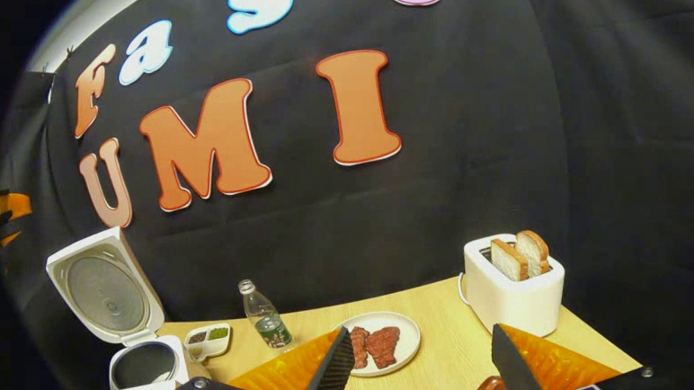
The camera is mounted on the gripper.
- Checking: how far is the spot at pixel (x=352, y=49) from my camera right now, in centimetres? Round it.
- Around 63 cm
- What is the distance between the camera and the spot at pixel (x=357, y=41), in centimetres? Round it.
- Around 62 cm
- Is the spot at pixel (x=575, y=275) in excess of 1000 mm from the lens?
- No
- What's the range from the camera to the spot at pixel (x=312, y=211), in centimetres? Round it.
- Around 72 cm
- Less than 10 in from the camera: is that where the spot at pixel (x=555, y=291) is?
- No
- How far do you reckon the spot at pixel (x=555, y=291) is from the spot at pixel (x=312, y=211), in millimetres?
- Around 566 mm
